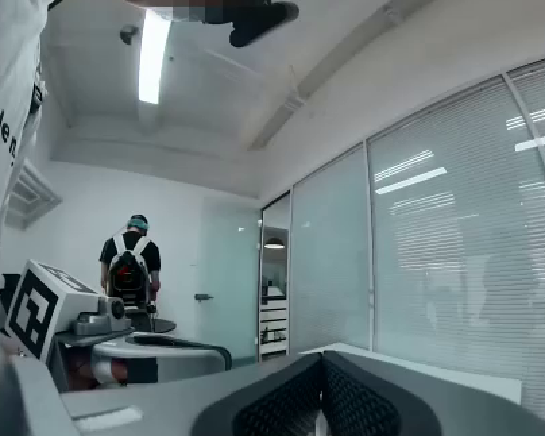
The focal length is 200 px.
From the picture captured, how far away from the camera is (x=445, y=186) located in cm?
107.8

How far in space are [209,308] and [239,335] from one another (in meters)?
0.693

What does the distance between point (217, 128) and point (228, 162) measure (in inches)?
26.53

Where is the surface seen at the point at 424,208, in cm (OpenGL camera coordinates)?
(105.6, 10.7, -119.5)

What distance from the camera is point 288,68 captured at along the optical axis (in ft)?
8.565

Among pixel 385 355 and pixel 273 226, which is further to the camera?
pixel 273 226

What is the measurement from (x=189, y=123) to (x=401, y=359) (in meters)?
4.636

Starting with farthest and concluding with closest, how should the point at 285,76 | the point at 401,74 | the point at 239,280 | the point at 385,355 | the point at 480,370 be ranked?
the point at 239,280
the point at 285,76
the point at 401,74
the point at 385,355
the point at 480,370

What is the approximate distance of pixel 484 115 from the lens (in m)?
0.875

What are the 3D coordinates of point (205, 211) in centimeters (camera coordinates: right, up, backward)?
(-112.7, 12.7, -355.0)

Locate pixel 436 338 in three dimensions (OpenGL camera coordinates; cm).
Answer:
(102.3, -75.4, -87.3)

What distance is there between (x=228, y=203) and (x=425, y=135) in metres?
3.164

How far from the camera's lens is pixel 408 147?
142.1 centimetres

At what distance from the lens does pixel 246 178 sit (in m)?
4.126

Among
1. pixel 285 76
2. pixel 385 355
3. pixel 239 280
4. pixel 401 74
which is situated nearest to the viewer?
pixel 385 355

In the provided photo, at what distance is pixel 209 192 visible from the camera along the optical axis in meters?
3.674

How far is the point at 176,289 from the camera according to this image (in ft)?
9.802

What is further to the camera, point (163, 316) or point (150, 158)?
point (150, 158)

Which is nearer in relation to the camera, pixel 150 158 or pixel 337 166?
pixel 337 166

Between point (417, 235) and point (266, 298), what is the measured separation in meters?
2.943

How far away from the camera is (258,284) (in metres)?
3.578

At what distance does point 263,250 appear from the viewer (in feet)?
12.429

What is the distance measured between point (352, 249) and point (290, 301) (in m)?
1.205
